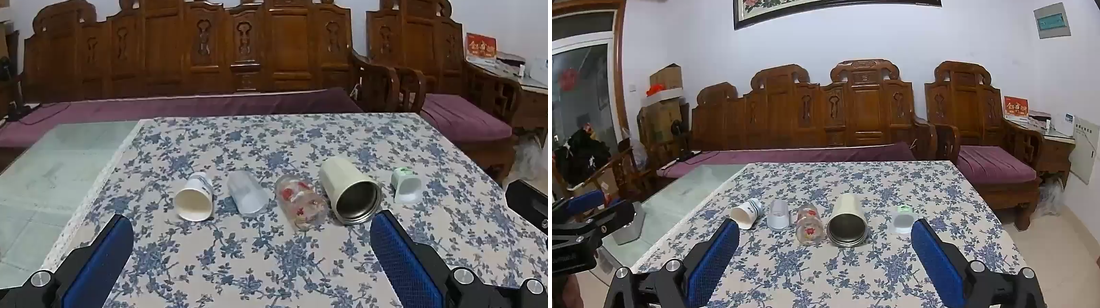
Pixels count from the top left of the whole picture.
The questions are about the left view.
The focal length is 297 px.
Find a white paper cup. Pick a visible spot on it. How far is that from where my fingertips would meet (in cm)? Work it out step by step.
Where the fingertips would meet: pixel (252, 209), depth ≈ 13.1 cm
White paper cup: pixel (195, 196), depth ≈ 51.3 cm
Ahead = object depth - fingertip depth = 51.3 - 13.1 = 38.2 cm
Right of the fingertips ≈ -10.1 cm
Down from the fingertips ≈ 7.9 cm
Total distance = sqrt(ahead^2 + right^2 + down^2) = sqrt(38.2^2 + (-10.1)^2 + 7.9^2) = 40.3 cm
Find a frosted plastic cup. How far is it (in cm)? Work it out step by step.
Location: (247, 193)
Edges: (237, 170), (258, 211)
Span in the image = sqrt((258 - 237)^2 + (211 - 170)^2) = 46 px
Real span ≈ 9.0 cm
Distance = focal length * real span / span in the image = 297 * 9.0 / 46 = 58.1 cm
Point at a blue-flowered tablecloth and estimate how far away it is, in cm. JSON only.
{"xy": [253, 285], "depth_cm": 39.2}
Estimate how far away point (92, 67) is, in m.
1.58
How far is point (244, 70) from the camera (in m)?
1.59
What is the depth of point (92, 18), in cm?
152.9
